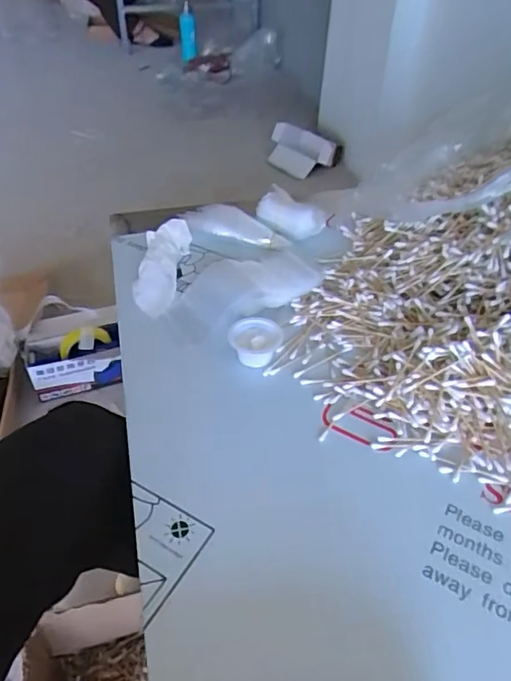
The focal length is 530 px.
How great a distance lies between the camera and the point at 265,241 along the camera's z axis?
2.234 feet

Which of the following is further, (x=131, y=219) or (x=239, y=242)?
(x=131, y=219)

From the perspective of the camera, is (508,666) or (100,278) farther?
(100,278)

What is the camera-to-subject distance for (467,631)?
361 mm

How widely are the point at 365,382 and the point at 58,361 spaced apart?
2.390 ft

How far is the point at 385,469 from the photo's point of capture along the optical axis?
17.75 inches

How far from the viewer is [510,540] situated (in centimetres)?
40.9

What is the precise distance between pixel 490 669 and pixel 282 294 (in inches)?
15.01

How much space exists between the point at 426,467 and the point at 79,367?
0.791m

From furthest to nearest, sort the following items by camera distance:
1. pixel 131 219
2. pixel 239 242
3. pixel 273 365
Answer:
1. pixel 131 219
2. pixel 239 242
3. pixel 273 365

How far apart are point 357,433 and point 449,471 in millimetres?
81

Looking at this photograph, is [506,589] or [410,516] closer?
[506,589]

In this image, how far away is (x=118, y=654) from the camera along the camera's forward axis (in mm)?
728

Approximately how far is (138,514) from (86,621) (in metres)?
0.374

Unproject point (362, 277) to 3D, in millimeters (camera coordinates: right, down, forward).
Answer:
(124, -73, 617)

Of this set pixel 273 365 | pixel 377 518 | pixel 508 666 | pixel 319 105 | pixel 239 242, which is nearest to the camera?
pixel 508 666

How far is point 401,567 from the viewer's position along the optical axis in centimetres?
39.2

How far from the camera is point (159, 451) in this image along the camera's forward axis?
47.3 centimetres

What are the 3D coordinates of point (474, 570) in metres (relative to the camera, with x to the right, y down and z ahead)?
(0.161, 0.169, 0.392)

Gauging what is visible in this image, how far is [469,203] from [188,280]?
1.059 feet

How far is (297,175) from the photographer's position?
73.68 inches

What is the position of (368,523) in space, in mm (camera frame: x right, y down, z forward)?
(88, 143, 416)

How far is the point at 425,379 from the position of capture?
1.579ft
